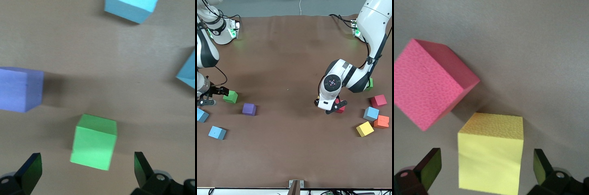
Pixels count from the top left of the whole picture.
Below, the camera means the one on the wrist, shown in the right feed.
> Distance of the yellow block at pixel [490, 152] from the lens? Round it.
5in
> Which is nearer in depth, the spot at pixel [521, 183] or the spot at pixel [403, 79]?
the spot at pixel [403, 79]
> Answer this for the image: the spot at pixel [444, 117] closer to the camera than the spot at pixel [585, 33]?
no
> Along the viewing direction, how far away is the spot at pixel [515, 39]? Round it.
7in
